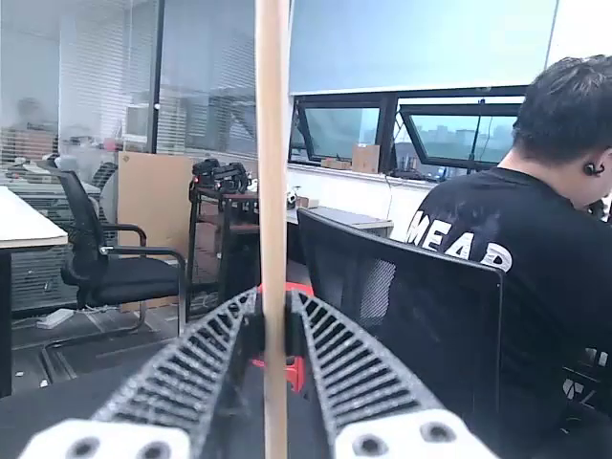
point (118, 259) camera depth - 1.58 meters
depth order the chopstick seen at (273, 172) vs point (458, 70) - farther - Point (458, 70)
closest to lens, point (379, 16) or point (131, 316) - Point (131, 316)
